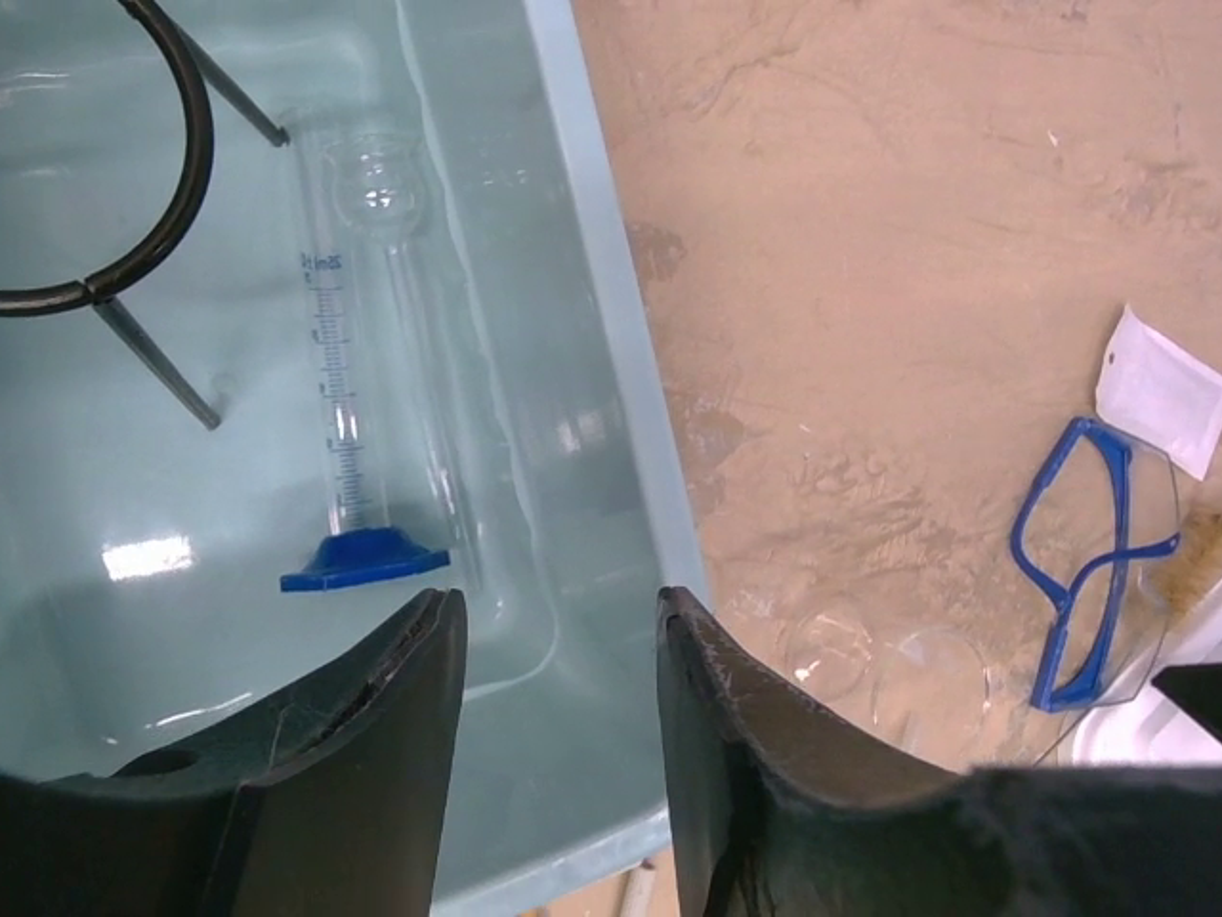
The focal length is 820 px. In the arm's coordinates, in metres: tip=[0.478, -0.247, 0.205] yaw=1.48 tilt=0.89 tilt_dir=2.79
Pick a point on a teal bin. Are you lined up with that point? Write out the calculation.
Teal bin: pixel (46, 539)
Spot straight below the gripper: (435, 538)
Gap right in the image ~ -0.132 m
Gap up in the image ~ 0.002 m
Image right, in the arm's axes = (cos(yaw), sin(yaw)) = (cos(1.48), sin(1.48)) = (0.091, 0.996)
Image up, in the arm's axes = (-sin(yaw), cos(yaw)) = (-0.996, 0.091)
Move = gap right * image right + gap up * image up = -0.132 * (0.091, 0.996) + 0.002 * (-0.996, 0.091) = (-0.014, -0.131) m
Goal = tip + move = (0.478, -0.247) + (-0.014, -0.131) = (0.464, -0.378) m
Distance to move = sqrt((-0.014)**2 + (-0.131)**2) = 0.132 m
Lined up (within 0.02 m)? 0.132 >= 0.02, so no
